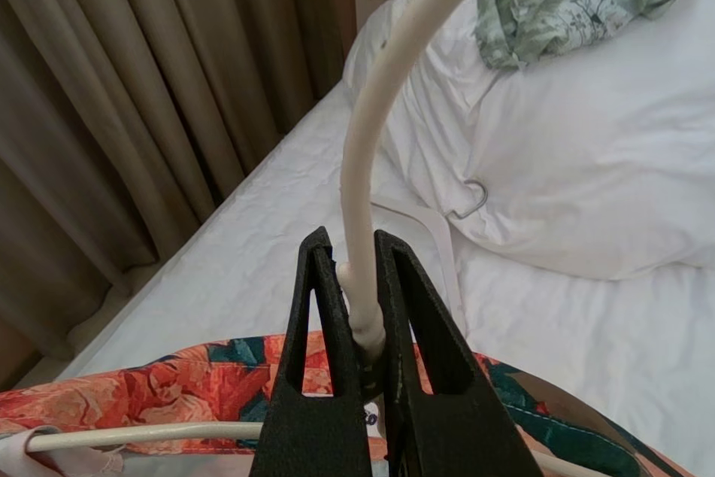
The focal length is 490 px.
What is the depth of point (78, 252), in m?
1.63
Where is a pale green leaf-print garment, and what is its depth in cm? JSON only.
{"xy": [537, 24], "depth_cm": 79.0}
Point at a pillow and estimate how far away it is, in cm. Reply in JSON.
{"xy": [628, 143], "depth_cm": 77.5}
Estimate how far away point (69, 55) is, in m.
1.29
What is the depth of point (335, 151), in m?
1.22
